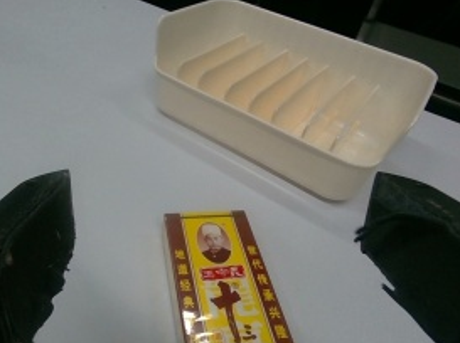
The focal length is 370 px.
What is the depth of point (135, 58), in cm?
48.2
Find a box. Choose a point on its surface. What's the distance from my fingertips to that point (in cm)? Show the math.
Where the fingertips would meet: at (210, 195), depth ≈ 11.2 cm
Box: at (235, 338), depth ≈ 19.2 cm
Ahead = object depth - fingertip depth = 19.2 - 11.2 = 8.0 cm
Right of the fingertips ≈ 1.9 cm
Down from the fingertips ≈ 8.0 cm
Total distance = √(ahead² + right² + down²) = √(8.0² + 1.9² + 8.0²) = 11.5 cm
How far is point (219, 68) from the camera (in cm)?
35.2
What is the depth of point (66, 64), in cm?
44.4
